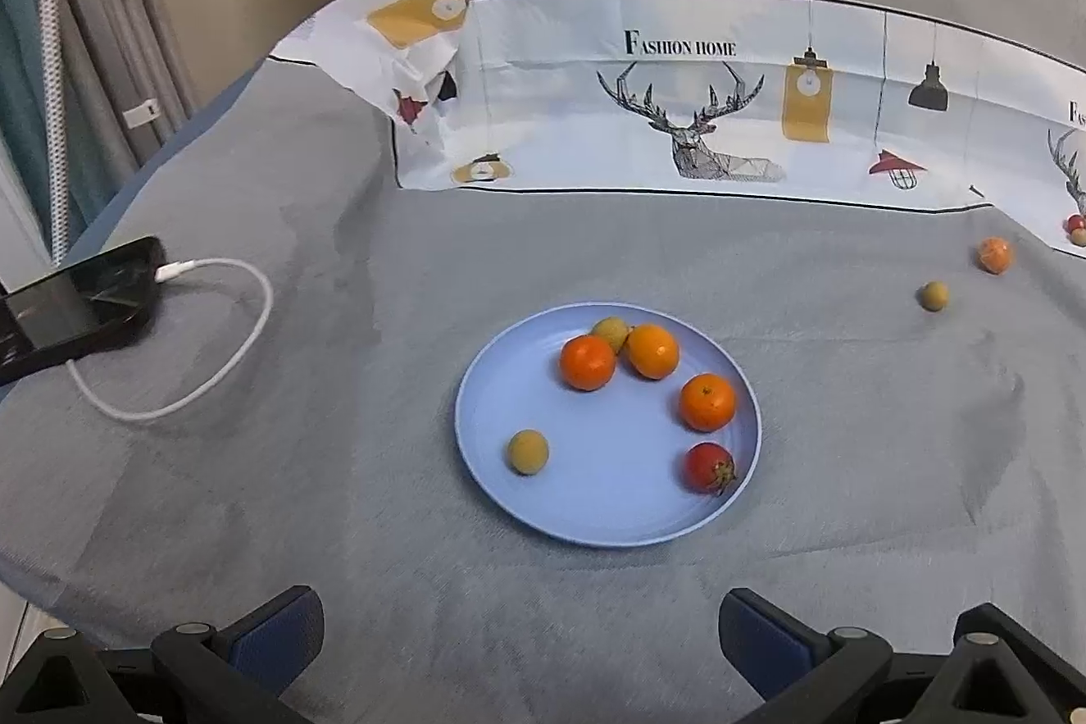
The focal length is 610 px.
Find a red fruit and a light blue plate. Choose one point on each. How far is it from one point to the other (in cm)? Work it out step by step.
Red fruit: at (710, 467), depth ≈ 35.2 cm
Light blue plate: at (509, 406), depth ≈ 40.8 cm
Difference in the image plane ≈ 12.7 cm
Depth difference = 40.8 - 35.2 = 5.6 cm
Total distance = √(difference in the image plane² + depth difference²) = √(12.7² + 5.6²) = 13.9 cm
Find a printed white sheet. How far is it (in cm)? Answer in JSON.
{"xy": [706, 112], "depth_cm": 61.0}
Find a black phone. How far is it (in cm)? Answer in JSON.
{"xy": [51, 316], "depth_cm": 25.6}
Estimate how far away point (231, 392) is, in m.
0.301
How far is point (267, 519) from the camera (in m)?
0.313
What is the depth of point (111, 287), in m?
0.265
